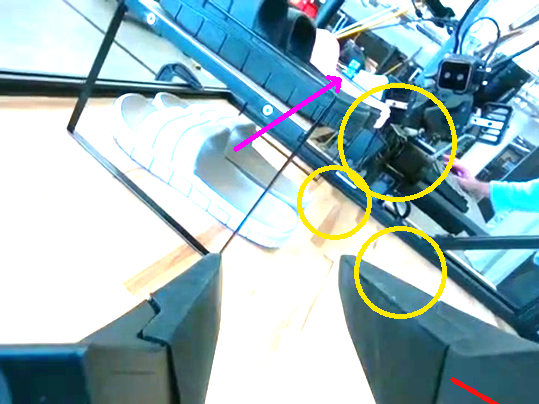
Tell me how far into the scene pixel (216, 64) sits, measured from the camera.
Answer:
348 millimeters
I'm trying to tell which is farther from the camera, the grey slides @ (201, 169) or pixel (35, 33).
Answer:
pixel (35, 33)
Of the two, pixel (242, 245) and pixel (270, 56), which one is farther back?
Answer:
pixel (242, 245)
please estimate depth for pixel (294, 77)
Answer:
342 millimeters
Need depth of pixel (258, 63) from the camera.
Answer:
352 millimeters
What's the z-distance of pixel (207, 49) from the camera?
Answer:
356 millimeters
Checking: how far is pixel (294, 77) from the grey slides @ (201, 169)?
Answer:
193 millimeters
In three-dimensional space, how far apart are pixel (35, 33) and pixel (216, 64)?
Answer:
2247 millimeters
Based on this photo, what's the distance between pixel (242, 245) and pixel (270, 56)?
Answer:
229 millimeters
